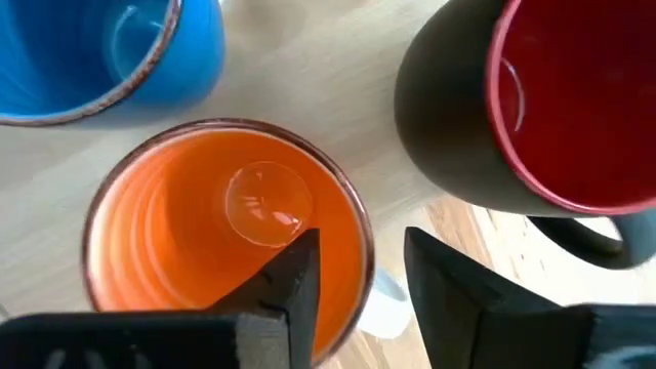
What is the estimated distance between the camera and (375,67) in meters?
0.197

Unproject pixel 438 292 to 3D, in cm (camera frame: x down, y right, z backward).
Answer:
(2.6, 2.5, -7.9)

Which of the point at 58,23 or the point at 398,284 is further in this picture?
the point at 398,284

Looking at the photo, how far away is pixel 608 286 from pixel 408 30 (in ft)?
0.900

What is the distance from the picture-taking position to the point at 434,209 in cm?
25.9

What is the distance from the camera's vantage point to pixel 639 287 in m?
0.284

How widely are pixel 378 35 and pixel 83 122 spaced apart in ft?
0.514

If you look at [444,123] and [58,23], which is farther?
[58,23]

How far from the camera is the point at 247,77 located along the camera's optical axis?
0.192 metres

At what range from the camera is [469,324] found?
0.065m

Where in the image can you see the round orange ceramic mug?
(220, 219)

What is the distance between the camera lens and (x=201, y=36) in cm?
11.7

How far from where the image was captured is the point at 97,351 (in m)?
0.036

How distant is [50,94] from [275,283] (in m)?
0.129

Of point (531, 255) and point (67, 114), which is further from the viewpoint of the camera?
point (531, 255)

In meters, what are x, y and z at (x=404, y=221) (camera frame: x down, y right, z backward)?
(0.028, 0.055, -0.259)

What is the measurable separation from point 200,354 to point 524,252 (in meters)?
0.293

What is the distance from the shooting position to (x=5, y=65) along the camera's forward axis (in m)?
0.117
